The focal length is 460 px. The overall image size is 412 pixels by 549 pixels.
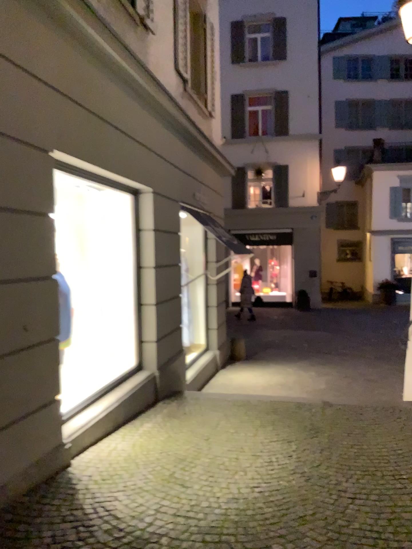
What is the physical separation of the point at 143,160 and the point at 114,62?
3.48 ft

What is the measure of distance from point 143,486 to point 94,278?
8.64ft

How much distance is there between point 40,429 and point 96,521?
0.71 meters

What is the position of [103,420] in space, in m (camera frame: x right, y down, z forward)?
(-0.81, 1.21, 3.66)

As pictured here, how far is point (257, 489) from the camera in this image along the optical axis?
9.12 feet

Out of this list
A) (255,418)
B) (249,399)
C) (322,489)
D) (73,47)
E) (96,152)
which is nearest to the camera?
(322,489)

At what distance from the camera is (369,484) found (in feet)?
9.37

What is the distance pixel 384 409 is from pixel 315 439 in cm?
114

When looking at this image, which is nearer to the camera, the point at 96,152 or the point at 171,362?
the point at 96,152

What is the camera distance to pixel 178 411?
4.37 m

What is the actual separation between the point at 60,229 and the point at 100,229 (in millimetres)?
422

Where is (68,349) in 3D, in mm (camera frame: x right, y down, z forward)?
(-1403, 834, 4738)

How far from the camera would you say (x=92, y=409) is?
353 cm

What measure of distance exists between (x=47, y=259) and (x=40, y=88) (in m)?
1.06

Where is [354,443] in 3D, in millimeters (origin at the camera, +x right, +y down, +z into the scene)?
(1142, 1346, 3535)

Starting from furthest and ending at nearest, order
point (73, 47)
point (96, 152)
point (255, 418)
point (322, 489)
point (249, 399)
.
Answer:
point (249, 399) > point (255, 418) > point (96, 152) > point (73, 47) > point (322, 489)

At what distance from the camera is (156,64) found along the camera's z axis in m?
4.74

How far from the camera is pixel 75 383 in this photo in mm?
4637

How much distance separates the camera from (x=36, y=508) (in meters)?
2.46

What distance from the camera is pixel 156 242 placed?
197 inches

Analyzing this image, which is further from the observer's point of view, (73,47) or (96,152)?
(96,152)

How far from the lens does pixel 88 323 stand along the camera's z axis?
16.1 feet

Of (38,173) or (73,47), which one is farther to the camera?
(73,47)
